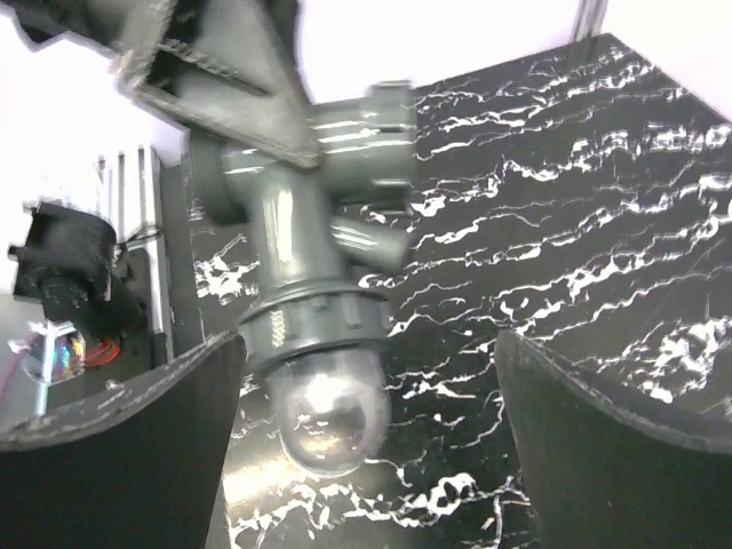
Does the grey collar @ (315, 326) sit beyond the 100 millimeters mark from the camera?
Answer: Yep
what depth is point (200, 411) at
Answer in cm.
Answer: Roughly 11.3 centimeters
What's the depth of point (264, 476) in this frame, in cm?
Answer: Roughly 38.7 centimeters
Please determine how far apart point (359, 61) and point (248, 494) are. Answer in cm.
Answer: Roughly 58.2 centimeters
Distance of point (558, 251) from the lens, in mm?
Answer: Roughly 488 millimeters
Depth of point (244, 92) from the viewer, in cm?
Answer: Roughly 19.4 centimeters
